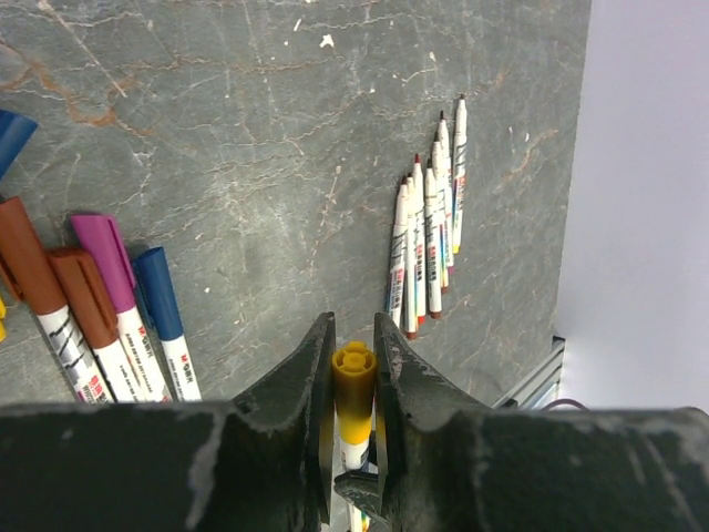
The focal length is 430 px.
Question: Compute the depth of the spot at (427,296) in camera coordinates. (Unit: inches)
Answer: ~14.6 inches

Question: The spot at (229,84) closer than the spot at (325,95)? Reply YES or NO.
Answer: YES

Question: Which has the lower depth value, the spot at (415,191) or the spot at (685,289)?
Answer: the spot at (415,191)

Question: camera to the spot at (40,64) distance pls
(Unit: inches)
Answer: ~5.9 inches

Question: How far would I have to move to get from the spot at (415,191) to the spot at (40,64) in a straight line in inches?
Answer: ~9.1 inches

